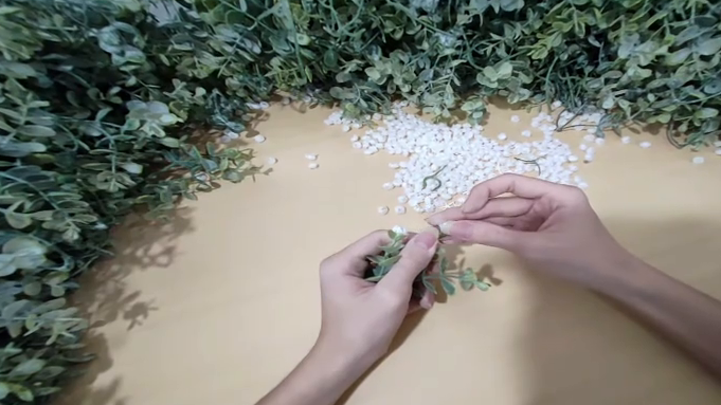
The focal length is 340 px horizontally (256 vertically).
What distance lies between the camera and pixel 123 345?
11.90 inches

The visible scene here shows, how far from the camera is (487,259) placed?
0.266 meters

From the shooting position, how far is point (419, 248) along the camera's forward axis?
219 mm

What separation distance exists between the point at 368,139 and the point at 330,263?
19.9 centimetres

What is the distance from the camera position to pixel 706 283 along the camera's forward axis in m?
0.217

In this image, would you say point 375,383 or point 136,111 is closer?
point 375,383

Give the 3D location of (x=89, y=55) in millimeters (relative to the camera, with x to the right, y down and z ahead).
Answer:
(-209, -154, 344)

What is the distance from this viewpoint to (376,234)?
0.236 meters

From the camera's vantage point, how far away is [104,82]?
14.52 inches

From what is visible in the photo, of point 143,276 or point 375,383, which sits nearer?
point 375,383

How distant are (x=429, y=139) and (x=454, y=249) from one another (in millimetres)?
154

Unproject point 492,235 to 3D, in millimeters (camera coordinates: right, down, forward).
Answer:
(88, 28, 213)

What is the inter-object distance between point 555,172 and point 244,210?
0.298 metres

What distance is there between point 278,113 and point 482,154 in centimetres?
23.7

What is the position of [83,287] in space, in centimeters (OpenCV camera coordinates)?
(-22.8, 9.7, 34.3)

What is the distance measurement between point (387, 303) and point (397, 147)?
219 mm

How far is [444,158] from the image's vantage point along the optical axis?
1.082 feet

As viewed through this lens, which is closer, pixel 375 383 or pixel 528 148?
pixel 375 383

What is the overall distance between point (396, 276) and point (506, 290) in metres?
0.108

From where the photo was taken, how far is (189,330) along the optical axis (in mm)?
295

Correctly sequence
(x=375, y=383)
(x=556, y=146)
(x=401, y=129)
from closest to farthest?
(x=375, y=383), (x=556, y=146), (x=401, y=129)

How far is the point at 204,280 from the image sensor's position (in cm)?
31.9

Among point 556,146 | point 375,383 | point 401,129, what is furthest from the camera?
point 401,129
